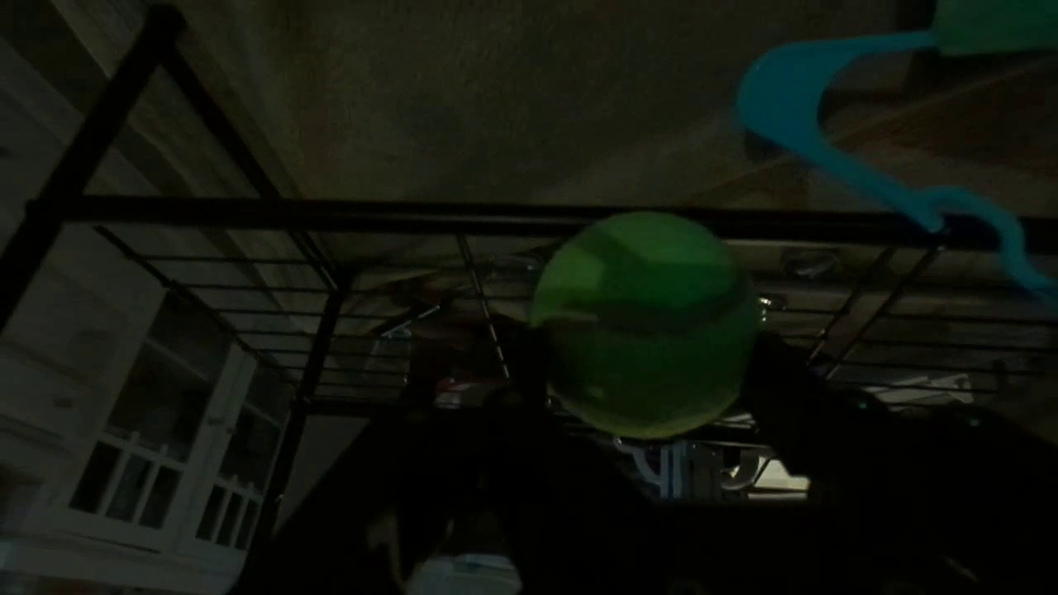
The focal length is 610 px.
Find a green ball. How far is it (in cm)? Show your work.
Pixel: (645, 312)
Endpoints: (613, 216), (682, 431)
Span in the image = √((682 - 613)² + (431 - 216)²) = 226 px
Real span ≈ 6.2 cm
Distance from the camera = focal length × real span / span in the image = 610 × 6.2 / 226 = 16.7 cm
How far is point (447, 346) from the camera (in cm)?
67.4
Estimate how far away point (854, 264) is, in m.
0.480
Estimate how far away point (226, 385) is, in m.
2.498
